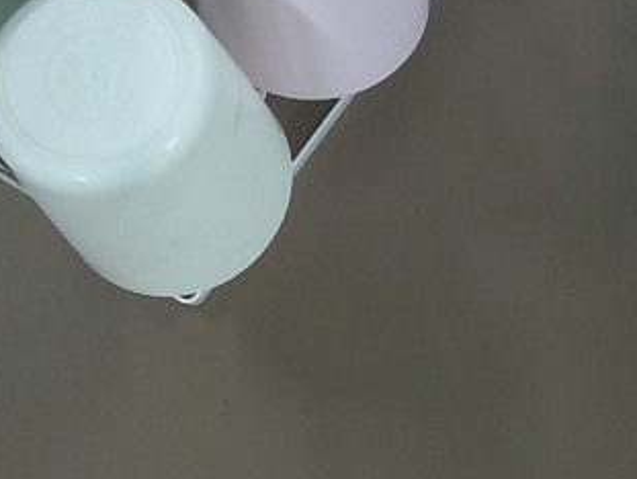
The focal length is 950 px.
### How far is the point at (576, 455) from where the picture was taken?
363 millimetres.

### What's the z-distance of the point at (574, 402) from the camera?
366 millimetres.

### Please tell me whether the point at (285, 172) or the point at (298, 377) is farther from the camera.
The point at (298, 377).

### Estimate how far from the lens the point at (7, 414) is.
368 millimetres.

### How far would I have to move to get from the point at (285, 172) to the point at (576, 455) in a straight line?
166 millimetres.

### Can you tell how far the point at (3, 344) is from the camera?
372 millimetres.

